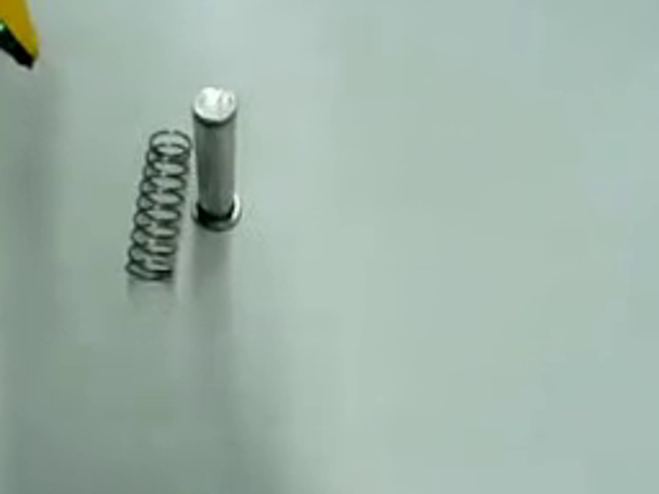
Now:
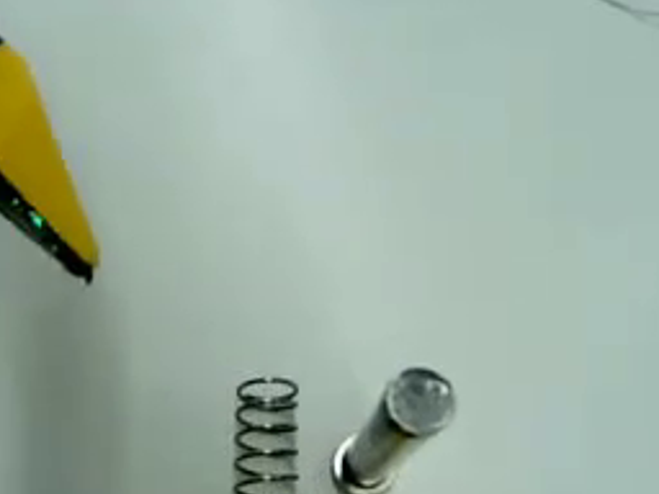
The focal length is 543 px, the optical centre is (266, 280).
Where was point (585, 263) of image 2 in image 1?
[433, 96]
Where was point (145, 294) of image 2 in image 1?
[81, 96]
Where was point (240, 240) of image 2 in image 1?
[155, 62]
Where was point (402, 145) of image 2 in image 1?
[292, 5]
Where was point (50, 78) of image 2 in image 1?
out of view
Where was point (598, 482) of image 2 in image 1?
[423, 250]
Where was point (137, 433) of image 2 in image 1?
[65, 185]
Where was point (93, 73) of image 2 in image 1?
out of view
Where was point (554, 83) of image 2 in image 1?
out of view
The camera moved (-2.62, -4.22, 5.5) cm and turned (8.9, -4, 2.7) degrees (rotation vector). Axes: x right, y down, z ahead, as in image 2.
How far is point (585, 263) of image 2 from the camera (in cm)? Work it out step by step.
In image 1: (433, 96)
Lens distortion: too large to triangulate
Depth by eye ~ 16.2 cm
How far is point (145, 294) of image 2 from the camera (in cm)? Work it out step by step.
In image 1: (81, 96)
Lens distortion: too large to triangulate
Depth by eye ~ 15.7 cm
